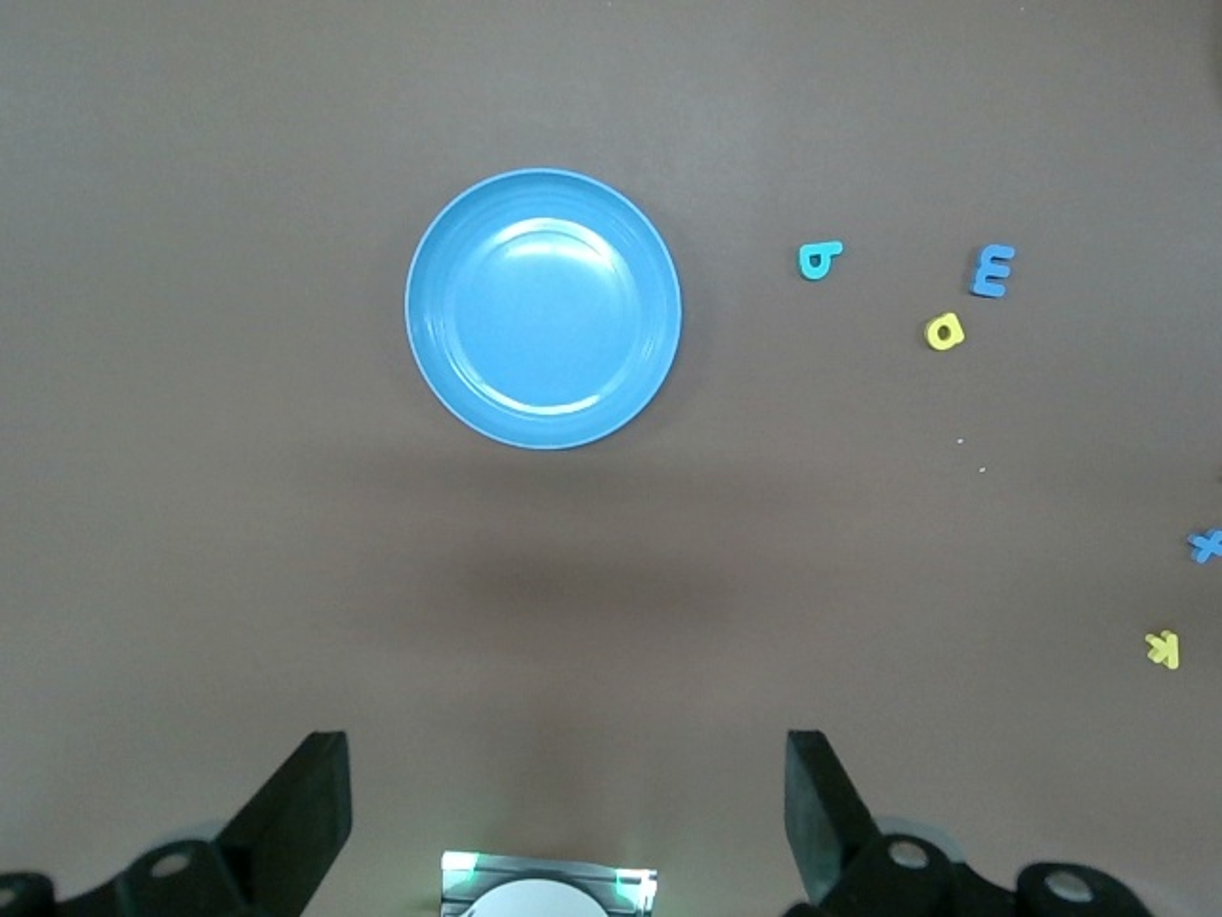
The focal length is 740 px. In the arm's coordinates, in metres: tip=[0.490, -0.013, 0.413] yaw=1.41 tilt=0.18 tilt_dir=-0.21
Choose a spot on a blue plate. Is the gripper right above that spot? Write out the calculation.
Blue plate: pixel (541, 306)
Where the gripper would land: (607, 407)
Gap right in the picture ≈ -0.047 m
Gap up in the picture ≈ 0.075 m
Picture right, in the arm's axes = (cos(yaw), sin(yaw)) = (cos(1.41), sin(1.41)) = (0.160, 0.987)
Picture up, in the arm's axes = (-sin(yaw), cos(yaw)) = (-0.987, 0.160)
Move = gap right × picture right + gap up × picture up = -0.047 × (0.160, 0.987) + 0.075 × (-0.987, 0.160) = (-0.082, -0.034) m
New position = tip + move = (0.490, -0.013) + (-0.082, -0.034) = (0.408, -0.047) m
Length of the move = √((-0.082)² + (-0.034)²) = 0.089 m
Lined up (within 0.02 m)? 0.089 ≥ 0.02, so no
